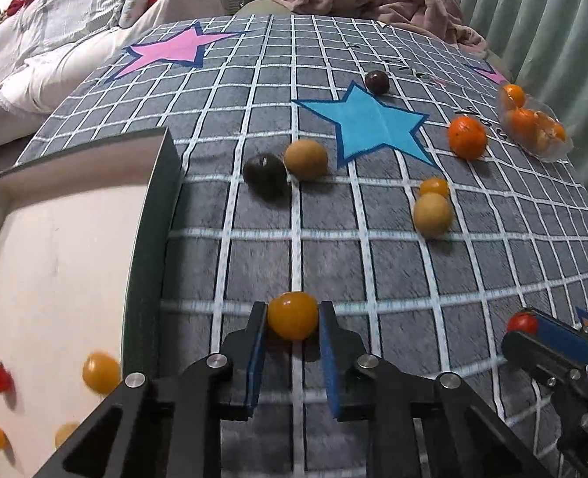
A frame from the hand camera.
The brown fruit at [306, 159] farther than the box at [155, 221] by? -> 0.030 meters.
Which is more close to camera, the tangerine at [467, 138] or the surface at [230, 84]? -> The tangerine at [467, 138].
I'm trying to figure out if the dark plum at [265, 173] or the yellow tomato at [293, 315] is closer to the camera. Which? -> The yellow tomato.
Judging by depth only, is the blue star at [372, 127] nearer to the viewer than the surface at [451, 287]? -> No.
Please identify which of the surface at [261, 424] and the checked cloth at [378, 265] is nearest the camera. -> The surface at [261, 424].
